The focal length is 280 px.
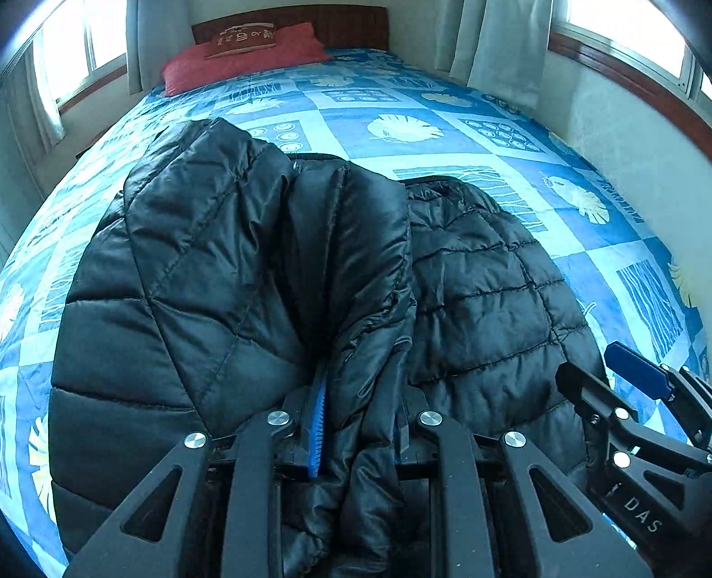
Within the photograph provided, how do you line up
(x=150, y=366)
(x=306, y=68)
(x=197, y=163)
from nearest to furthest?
1. (x=150, y=366)
2. (x=197, y=163)
3. (x=306, y=68)

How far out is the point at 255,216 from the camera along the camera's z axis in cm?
11.9

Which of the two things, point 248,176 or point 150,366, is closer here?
point 150,366

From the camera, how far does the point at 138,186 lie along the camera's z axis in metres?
0.106

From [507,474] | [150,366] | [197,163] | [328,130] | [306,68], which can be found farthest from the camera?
[306,68]

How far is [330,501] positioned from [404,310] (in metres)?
0.077

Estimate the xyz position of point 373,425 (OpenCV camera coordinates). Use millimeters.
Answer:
(6, 44, 82)

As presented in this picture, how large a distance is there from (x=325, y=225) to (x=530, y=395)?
0.426ft

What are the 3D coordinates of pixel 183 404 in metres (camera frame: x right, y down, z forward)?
(-0.070, 0.046, 0.089)

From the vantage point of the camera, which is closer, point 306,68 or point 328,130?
point 328,130

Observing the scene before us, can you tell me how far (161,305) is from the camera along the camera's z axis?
0.307ft

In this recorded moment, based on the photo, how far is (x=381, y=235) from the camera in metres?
0.114

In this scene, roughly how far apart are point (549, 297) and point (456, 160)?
30.0 cm

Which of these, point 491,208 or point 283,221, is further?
point 491,208

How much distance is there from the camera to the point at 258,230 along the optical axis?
4.67 inches

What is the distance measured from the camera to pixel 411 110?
0.502 metres

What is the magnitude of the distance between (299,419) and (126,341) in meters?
0.078

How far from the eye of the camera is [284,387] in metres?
0.107

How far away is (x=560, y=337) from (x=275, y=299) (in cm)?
15.8

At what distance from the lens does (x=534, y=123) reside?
0.540 m

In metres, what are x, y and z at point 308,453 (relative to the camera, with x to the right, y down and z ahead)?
(-0.013, 0.044, 0.064)

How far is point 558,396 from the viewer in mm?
110

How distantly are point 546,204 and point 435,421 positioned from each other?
0.380m
